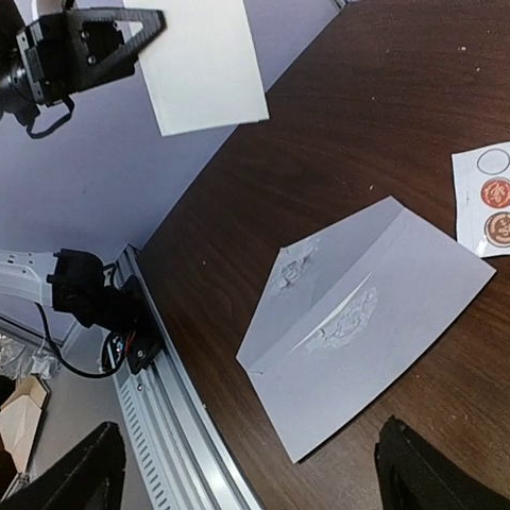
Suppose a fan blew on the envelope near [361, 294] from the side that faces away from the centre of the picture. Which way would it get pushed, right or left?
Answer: left
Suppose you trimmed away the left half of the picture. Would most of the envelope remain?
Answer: yes
